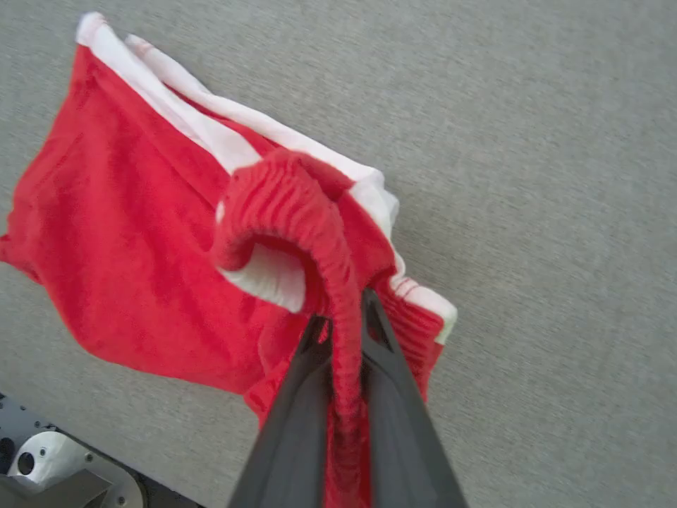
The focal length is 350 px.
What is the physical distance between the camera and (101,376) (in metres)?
0.217

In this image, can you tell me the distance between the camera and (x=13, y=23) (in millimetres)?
227

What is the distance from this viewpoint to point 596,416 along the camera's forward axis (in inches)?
7.41

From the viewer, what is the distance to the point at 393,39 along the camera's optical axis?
0.706ft

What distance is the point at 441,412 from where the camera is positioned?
194mm

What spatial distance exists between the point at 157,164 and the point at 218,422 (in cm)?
15.3

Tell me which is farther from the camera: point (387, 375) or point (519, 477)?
point (519, 477)

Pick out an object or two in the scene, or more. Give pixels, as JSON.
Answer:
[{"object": "gathered waistband", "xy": [321, 233]}]

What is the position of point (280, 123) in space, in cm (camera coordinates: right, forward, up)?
(-3.4, 20.2, 7.6)

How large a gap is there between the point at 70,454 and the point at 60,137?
420mm

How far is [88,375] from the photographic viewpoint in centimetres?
21.9

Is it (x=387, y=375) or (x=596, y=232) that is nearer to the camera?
(x=387, y=375)

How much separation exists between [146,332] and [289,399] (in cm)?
15.3

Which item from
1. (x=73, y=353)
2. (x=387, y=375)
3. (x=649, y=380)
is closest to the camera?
(x=387, y=375)

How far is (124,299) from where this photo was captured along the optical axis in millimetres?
187

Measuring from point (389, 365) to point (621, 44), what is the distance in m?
0.278

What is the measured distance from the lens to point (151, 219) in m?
0.192

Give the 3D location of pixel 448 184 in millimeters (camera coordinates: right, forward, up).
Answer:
(64, 201, 41)
